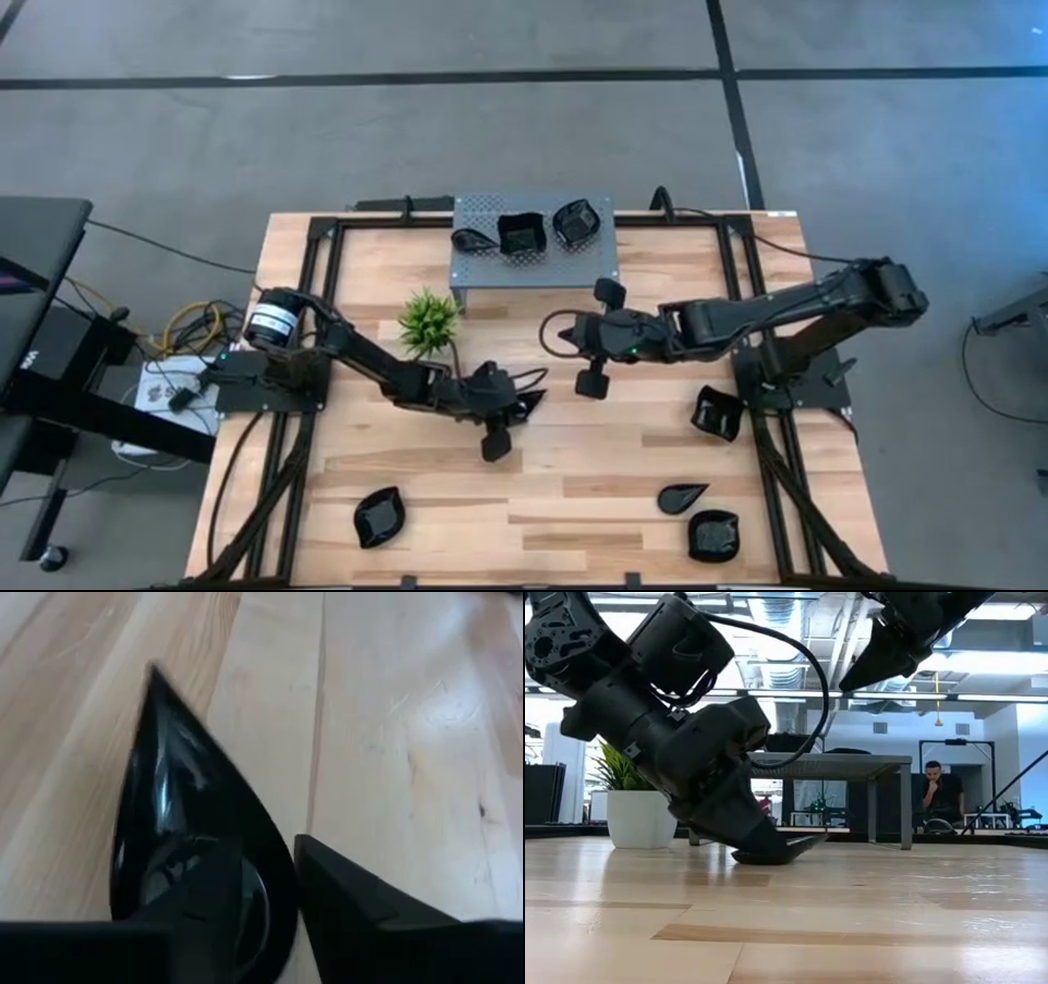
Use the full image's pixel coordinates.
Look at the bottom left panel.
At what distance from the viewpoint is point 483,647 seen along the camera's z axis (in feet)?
0.678

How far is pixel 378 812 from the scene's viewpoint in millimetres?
133

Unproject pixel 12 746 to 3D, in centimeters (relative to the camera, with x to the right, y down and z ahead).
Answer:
(-7.8, -1.3, 10.4)

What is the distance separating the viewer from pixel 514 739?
6.90 inches

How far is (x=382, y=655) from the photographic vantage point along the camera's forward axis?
0.176 metres

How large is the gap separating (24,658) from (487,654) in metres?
0.228

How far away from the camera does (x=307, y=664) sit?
0.158 metres

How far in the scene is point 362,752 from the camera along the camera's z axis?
14.4cm

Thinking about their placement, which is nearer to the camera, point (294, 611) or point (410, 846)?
point (410, 846)

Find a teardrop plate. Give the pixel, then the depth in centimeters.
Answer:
[177, 827], 10.0 centimeters

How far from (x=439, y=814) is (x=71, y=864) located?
0.130 m

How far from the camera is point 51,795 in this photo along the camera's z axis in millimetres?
101

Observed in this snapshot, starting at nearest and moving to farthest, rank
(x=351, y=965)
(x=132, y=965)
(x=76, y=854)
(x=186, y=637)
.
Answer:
1. (x=132, y=965)
2. (x=351, y=965)
3. (x=76, y=854)
4. (x=186, y=637)

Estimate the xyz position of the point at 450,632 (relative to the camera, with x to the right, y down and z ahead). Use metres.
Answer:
(0.105, -0.087, 0.204)

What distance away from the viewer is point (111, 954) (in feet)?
0.113

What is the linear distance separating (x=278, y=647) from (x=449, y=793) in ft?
0.311

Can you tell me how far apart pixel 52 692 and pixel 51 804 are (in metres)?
0.042

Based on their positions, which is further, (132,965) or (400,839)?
(400,839)
